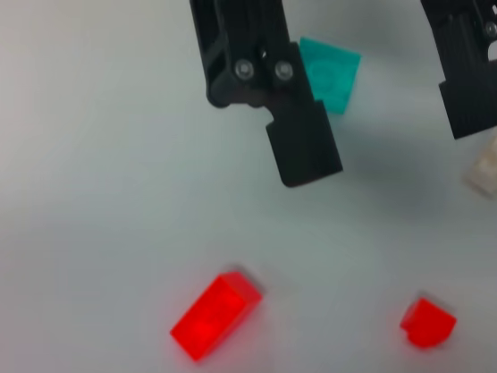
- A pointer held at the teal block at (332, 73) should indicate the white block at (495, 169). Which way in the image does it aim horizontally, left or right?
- Right.
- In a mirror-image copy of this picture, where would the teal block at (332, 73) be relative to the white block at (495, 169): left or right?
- Right.
